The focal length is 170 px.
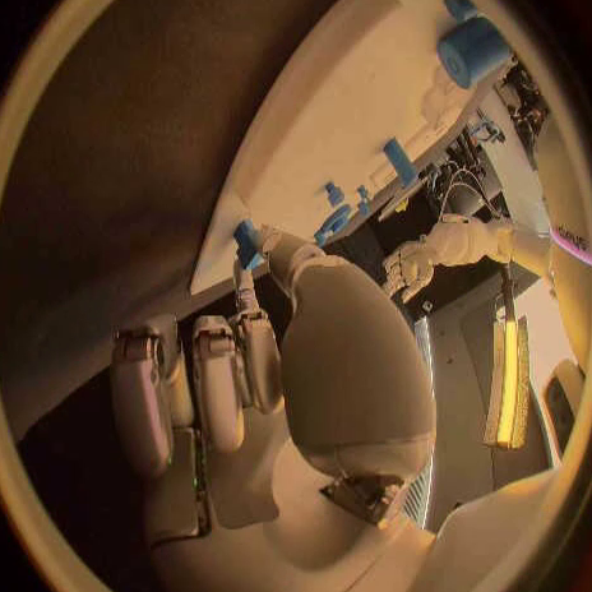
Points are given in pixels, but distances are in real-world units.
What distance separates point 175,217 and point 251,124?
57 millimetres

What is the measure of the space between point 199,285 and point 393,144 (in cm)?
21.4

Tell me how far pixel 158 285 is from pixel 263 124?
12.3 cm

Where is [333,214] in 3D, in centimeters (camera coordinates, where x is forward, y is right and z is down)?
(26.8, 6.2, -10.7)

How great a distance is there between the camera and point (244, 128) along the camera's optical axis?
64 mm

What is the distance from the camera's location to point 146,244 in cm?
7.4

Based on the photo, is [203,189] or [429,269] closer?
[203,189]

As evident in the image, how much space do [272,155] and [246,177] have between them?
0.057 feet

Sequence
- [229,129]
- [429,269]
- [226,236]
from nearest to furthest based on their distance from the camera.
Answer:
[229,129], [226,236], [429,269]

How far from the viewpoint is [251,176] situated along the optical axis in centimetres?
7.7

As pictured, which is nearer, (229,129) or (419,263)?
(229,129)

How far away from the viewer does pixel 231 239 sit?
134 millimetres

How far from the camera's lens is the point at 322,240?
12.06 inches

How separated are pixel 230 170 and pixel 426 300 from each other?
10.428 ft

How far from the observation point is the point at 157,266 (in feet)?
0.314

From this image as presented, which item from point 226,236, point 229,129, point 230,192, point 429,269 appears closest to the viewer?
point 229,129

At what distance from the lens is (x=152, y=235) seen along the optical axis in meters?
0.074

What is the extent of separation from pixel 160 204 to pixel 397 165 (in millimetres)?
177

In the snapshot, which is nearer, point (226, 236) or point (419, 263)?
point (226, 236)

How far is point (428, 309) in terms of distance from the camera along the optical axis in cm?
240.9

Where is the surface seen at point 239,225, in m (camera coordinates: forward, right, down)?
(0.119, -0.042, -0.042)

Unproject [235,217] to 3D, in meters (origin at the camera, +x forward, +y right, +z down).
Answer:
(0.111, -0.042, -0.044)

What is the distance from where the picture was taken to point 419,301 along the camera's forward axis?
2425 millimetres
